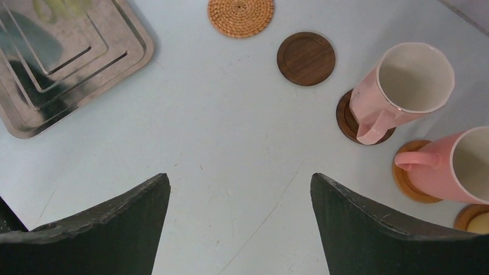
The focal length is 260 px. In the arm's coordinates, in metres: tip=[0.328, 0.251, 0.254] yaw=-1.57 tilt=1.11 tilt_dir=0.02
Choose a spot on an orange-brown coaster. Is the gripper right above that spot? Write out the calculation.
Orange-brown coaster: at (241, 18)
Spot straight below the gripper: (246, 195)
Gap right in the picture ≈ -0.009 m
Gap up in the picture ≈ 0.283 m
Picture right, in the arm's axes = (cos(yaw), sin(yaw)) = (cos(-1.57), sin(-1.57)) = (0.001, -1.000)
Picture up, in the arm's axes = (-sin(yaw), cos(yaw)) = (1.000, 0.001)
Move = gap right · picture right + gap up · picture up = -0.009 · (0.001, -1.000) + 0.283 · (1.000, 0.001) = (0.283, 0.009) m
Goal = tip + move = (0.328, 0.251) + (0.283, 0.009) = (0.611, 0.260) m
Distance to move = √(0.283² + 0.009²) = 0.283 m
Lined up (within 0.02 m)? 0.283 ≥ 0.02, so no
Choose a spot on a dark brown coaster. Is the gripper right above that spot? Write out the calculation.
Dark brown coaster: at (305, 51)
Spot straight below the gripper: (246, 195)
Gap right in the picture ≈ 0.093 m
Gap up in the picture ≈ 0.221 m
Picture right, in the arm's axes = (cos(yaw), sin(yaw)) = (cos(-1.57), sin(-1.57)) = (0.001, -1.000)
Picture up, in the arm's axes = (-sin(yaw), cos(yaw)) = (1.000, 0.001)
Move = gap right · picture right + gap up · picture up = 0.093 · (0.001, -1.000) + 0.221 · (1.000, 0.001) = (0.221, -0.093) m
Goal = tip + move = (0.328, 0.251) + (0.221, -0.093) = (0.549, 0.158) m
Distance to move = √(0.221² + (-0.093)²) = 0.240 m
Lined up (within 0.02 m)? 0.240 ≥ 0.02, so no
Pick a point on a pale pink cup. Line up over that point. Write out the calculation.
Pale pink cup: at (404, 90)
Spot straight below the gripper: (246, 195)
Gap right in the picture ≈ 0.201 m
Gap up in the picture ≈ 0.128 m
Picture right, in the arm's axes = (cos(yaw), sin(yaw)) = (cos(-1.57), sin(-1.57)) = (0.001, -1.000)
Picture up, in the arm's axes = (-sin(yaw), cos(yaw)) = (1.000, 0.001)
Move = gap right · picture right + gap up · picture up = 0.201 · (0.001, -1.000) + 0.128 · (1.000, 0.001) = (0.128, -0.201) m
Goal = tip + move = (0.328, 0.251) + (0.128, -0.201) = (0.456, 0.050) m
Distance to move = √(0.128² + (-0.201)²) = 0.238 m
Lined up to begin with (within 0.02 m)? 0.238 ≥ 0.02, so no
